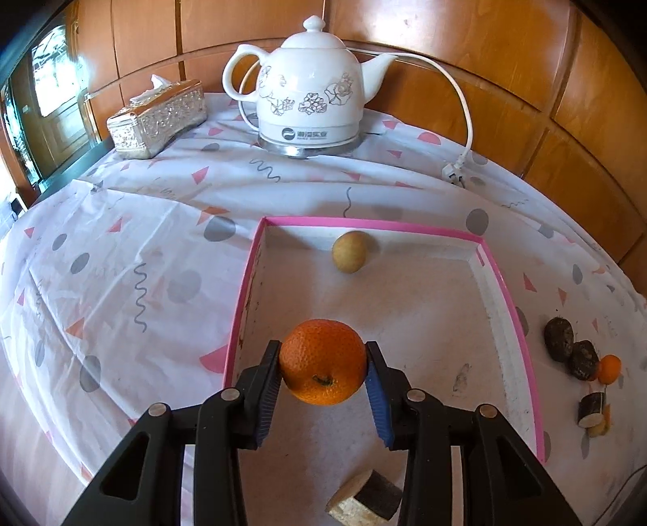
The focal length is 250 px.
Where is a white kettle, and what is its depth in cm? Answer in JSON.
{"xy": [309, 87], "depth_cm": 22.0}
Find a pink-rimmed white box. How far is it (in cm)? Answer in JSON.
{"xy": [502, 283], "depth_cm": 15.8}
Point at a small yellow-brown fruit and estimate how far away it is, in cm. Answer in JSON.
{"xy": [349, 251], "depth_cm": 17.3}
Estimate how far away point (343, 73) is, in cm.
21.7
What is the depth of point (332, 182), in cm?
23.5
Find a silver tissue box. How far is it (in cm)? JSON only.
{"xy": [158, 119], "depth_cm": 28.0}
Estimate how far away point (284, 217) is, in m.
0.180
